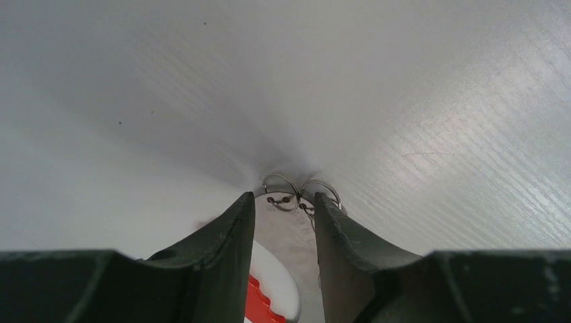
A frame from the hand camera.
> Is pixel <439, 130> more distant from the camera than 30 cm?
Nope.
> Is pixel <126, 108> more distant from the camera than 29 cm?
Nope.
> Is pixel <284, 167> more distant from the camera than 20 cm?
Nope.
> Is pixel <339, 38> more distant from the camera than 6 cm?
Yep.
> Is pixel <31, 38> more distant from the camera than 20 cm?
Nope.
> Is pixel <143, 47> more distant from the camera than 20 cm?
Nope.
